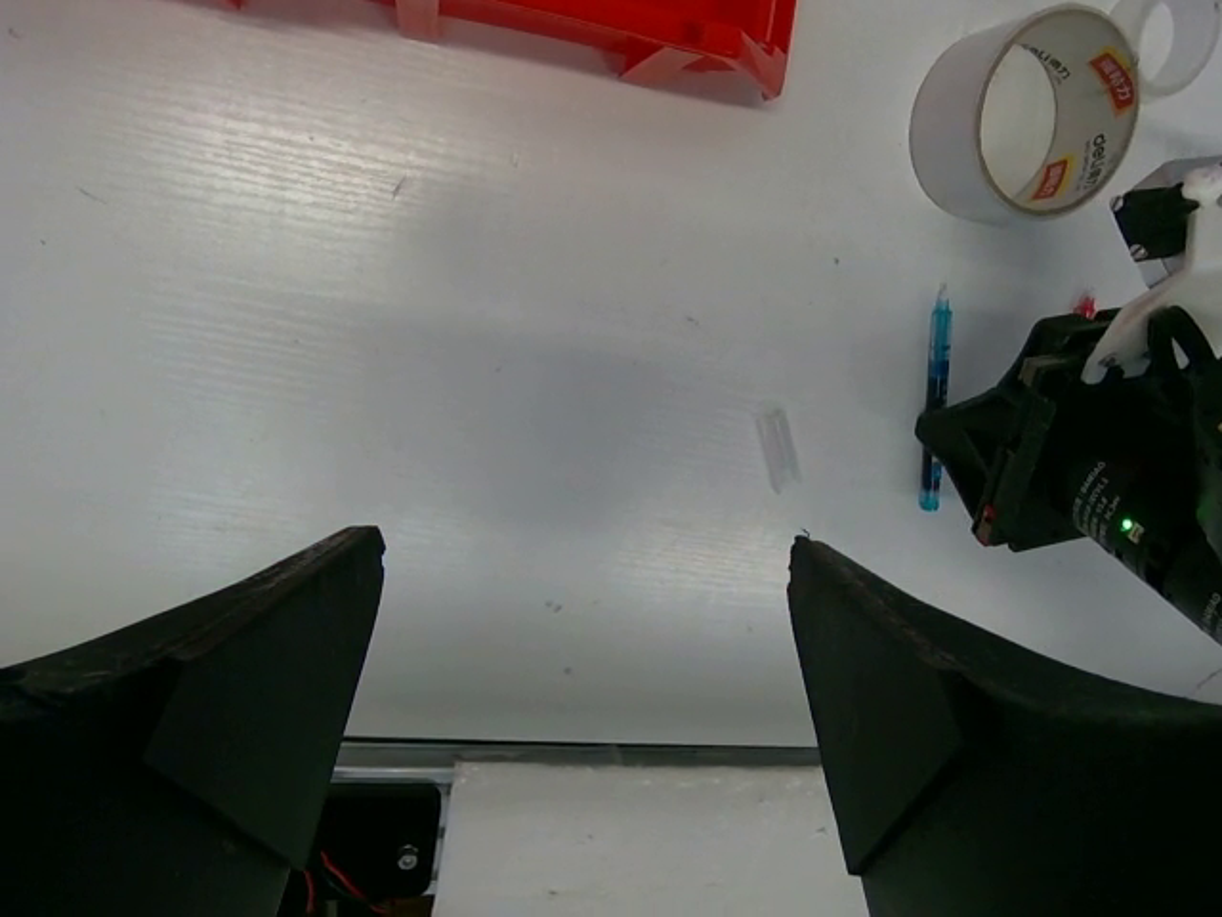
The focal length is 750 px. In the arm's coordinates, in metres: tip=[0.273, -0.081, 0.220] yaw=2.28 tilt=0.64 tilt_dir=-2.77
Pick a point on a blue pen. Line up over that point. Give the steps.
Blue pen: at (940, 323)
Where the gripper would land: (490, 378)
Offset right in the image ~ 0.229 m
Offset up in the image ~ 0.023 m
Image right, in the arm's axes = (cos(yaw), sin(yaw)) = (cos(2.28), sin(2.28)) = (-0.651, 0.759)
Image up, in the arm's axes = (-sin(yaw), cos(yaw)) = (-0.759, -0.651)
Move = offset right * image right + offset up * image up = 0.229 * (-0.651, 0.759) + 0.023 * (-0.759, -0.651) = (-0.167, 0.159) m
Target = tip + move = (0.273, -0.081) + (-0.167, 0.159) = (0.106, 0.078) m
Distance to move = sqrt((-0.167)**2 + 0.159**2) = 0.231 m
Lined up to begin with (within 0.02 m)? 0.231 >= 0.02, so no
